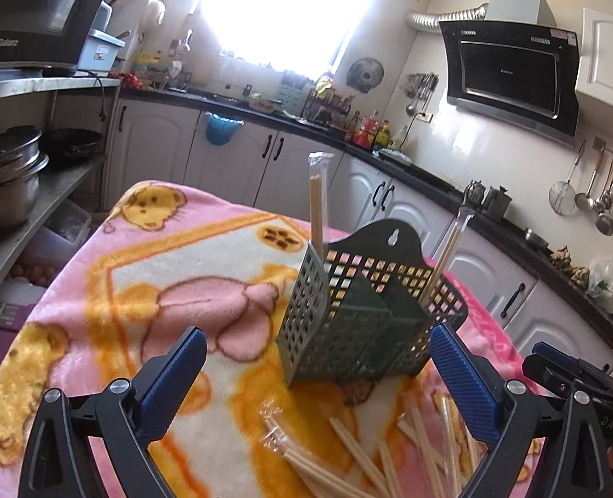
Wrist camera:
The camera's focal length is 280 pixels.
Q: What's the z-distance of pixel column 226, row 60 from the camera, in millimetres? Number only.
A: 1447
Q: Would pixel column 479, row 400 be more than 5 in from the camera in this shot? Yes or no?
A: no
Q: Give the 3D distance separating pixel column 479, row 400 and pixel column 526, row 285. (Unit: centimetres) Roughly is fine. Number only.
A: 82
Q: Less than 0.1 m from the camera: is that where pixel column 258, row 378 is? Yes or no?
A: no
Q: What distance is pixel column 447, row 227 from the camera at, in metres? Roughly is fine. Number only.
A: 0.91
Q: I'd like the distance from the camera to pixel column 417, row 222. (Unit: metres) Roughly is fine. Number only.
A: 1.04
